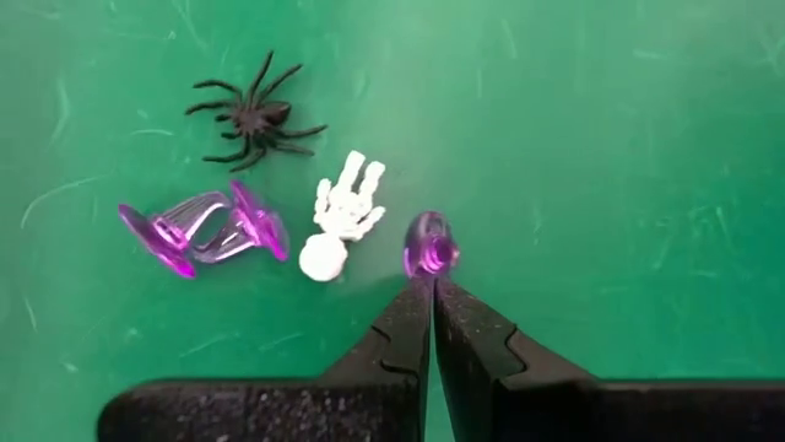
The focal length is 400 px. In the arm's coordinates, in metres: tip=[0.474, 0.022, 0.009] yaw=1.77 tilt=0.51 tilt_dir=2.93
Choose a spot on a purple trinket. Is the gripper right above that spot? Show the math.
Purple trinket: pixel (428, 243)
Going straight down, the gripper lands at: (423, 292)
Gap right in the picture: about 0.001 m
Gap up in the picture: about 0.014 m
Picture right, in the arm's axes = (cos(yaw), sin(yaw)) = (cos(1.77), sin(1.77)) = (-0.198, 0.980)
Picture up, in the arm's axes = (-sin(yaw), cos(yaw)) = (-0.980, -0.198)
Move = gap right * picture right + gap up * picture up = 0.001 * (-0.198, 0.980) + 0.014 * (-0.980, -0.198) = (-0.014, -0.002) m
Goal = tip + move = (0.474, 0.022) + (-0.014, -0.002) = (0.460, 0.020) m
Length of the move = sqrt((-0.014)^2 + (-0.002)^2) = 0.014 m
Lined up (within 0.02 m)? 0.014 < 0.02, so yes
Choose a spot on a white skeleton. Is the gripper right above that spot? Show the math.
White skeleton: pixel (340, 230)
Going straight down, the gripper lands at: (423, 292)
Gap right in the picture: about -0.025 m
Gap up in the picture: about 0.017 m
Picture right, in the arm's axes = (cos(yaw), sin(yaw)) = (cos(1.77), sin(1.77)) = (-0.198, 0.980)
Picture up, in the arm's axes = (-sin(yaw), cos(yaw)) = (-0.980, -0.198)
Move = gap right * picture right + gap up * picture up = -0.025 * (-0.198, 0.980) + 0.017 * (-0.980, -0.198) = (-0.012, -0.028) m
Goal = tip + move = (0.474, 0.022) + (-0.012, -0.028) = (0.462, -0.006) m
Length of the move = sqrt((-0.012)^2 + (-0.028)^2) = 0.030 m
Lined up (within 0.02 m)? 0.030 >= 0.02, so no
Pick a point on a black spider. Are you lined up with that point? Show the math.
Black spider: pixel (255, 117)
Going straight down, the gripper lands at: (423, 292)
Gap right in the picture: about -0.048 m
Gap up in the picture: about 0.049 m
Picture right, in the arm's axes = (cos(yaw), sin(yaw)) = (cos(1.77), sin(1.77)) = (-0.198, 0.980)
Picture up, in the arm's axes = (-sin(yaw), cos(yaw)) = (-0.980, -0.198)
Move = gap right * picture right + gap up * picture up = -0.048 * (-0.198, 0.980) + 0.049 * (-0.980, -0.198) = (-0.039, -0.057) m
Goal = tip + move = (0.474, 0.022) + (-0.039, -0.057) = (0.435, -0.035) m
Length of the move = sqrt((-0.039)^2 + (-0.057)^2) = 0.069 m
Lined up (within 0.02 m)? 0.069 >= 0.02, so no
